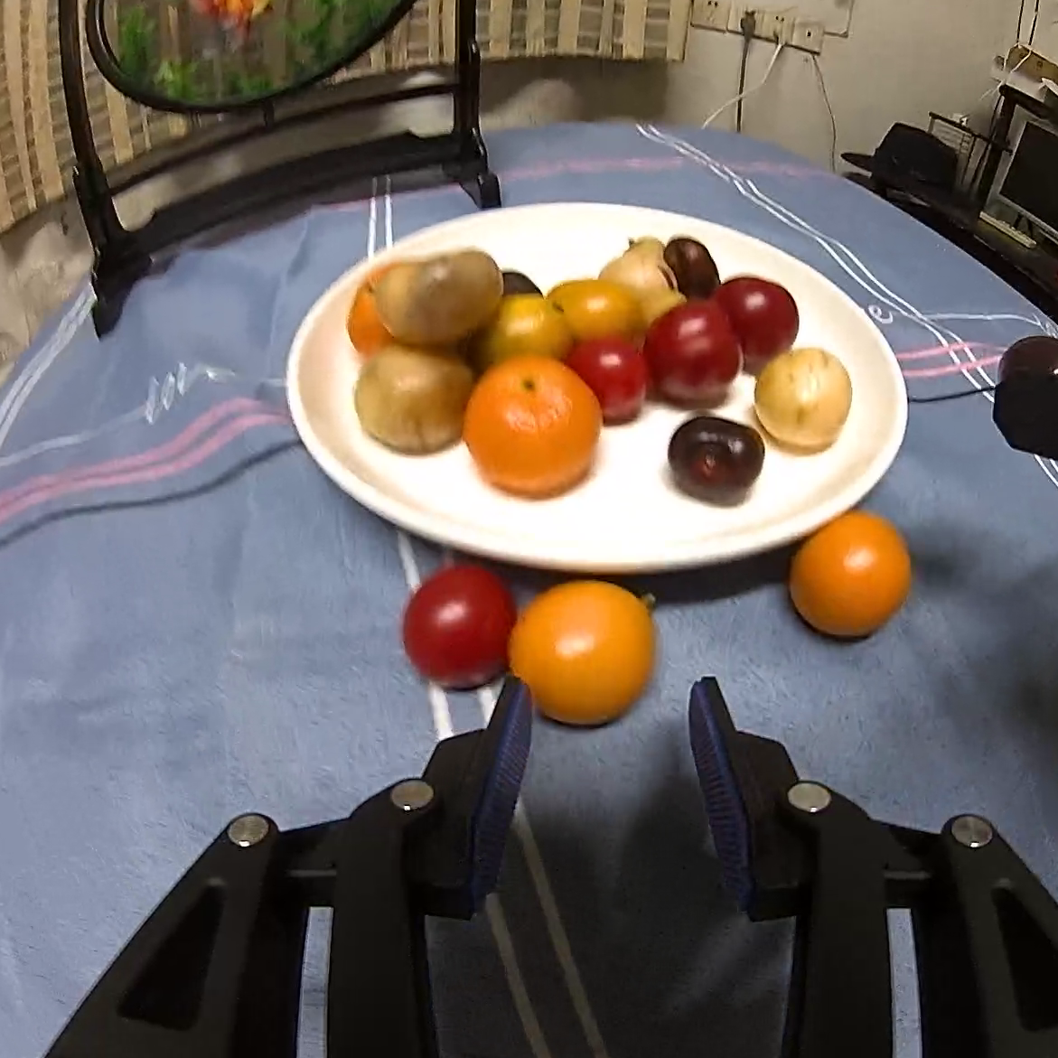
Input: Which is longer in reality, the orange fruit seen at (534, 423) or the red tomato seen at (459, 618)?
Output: the orange fruit
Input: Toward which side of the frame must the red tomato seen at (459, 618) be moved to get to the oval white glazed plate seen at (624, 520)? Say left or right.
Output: right
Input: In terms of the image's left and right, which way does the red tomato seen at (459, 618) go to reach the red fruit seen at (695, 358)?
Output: right
